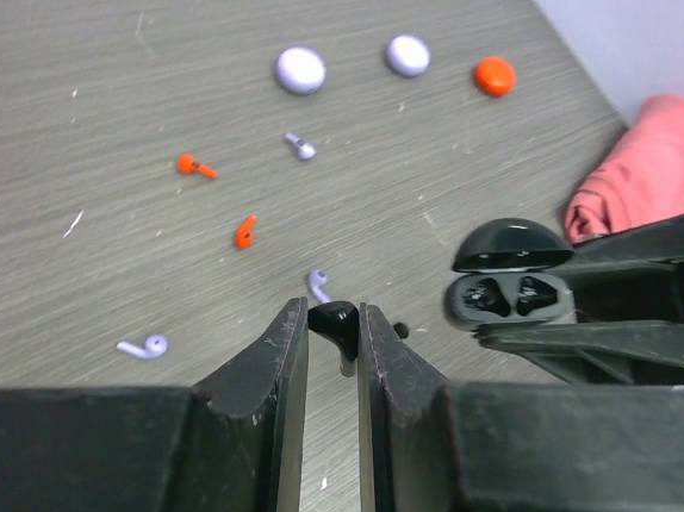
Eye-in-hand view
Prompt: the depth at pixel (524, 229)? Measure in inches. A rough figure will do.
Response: About 7 in

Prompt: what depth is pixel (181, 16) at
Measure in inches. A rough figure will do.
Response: About 18 in

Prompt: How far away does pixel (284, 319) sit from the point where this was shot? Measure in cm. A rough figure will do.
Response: About 12 cm

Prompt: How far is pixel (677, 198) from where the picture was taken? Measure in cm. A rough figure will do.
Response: About 53 cm

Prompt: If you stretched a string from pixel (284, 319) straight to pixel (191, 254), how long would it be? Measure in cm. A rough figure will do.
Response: About 27 cm

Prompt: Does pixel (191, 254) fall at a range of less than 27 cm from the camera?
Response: No

